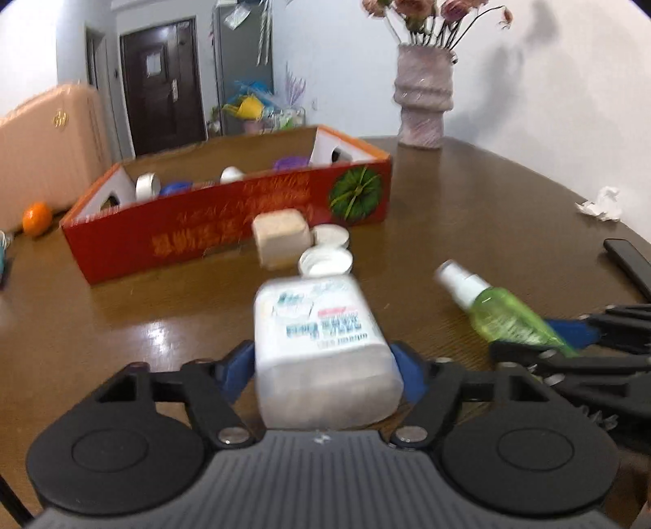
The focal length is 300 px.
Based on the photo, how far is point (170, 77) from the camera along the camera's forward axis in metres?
3.249

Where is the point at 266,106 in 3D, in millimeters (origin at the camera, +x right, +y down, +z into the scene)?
(-463, -1335, 2163)

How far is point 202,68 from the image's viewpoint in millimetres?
3347

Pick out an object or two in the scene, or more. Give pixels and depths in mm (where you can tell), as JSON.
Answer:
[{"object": "white plastic container", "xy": [322, 346], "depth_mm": 124}, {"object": "red cardboard box", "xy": [228, 228], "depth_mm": 253}, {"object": "brown table", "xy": [468, 212], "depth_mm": 334}, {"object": "beige cube", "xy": [281, 240], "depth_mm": 234}, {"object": "crumpled tissue", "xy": [602, 204]}]

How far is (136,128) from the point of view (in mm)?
3438

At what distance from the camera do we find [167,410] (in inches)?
5.42

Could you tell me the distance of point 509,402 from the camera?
6.5cm

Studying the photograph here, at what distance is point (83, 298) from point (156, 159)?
9.68 inches

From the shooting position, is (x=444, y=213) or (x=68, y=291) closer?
(x=68, y=291)

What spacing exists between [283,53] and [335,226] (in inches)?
98.02

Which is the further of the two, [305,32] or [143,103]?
[143,103]

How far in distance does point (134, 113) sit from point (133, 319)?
4652 mm

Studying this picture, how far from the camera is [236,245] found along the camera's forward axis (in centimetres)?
26.7

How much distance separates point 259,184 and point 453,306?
179 millimetres

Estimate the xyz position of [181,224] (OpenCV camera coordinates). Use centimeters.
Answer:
(-12.1, -4.1, 23.5)

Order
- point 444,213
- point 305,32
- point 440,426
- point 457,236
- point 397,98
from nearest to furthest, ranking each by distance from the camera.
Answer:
1. point 440,426
2. point 457,236
3. point 444,213
4. point 397,98
5. point 305,32

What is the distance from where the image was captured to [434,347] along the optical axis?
0.178 m

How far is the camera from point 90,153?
381mm
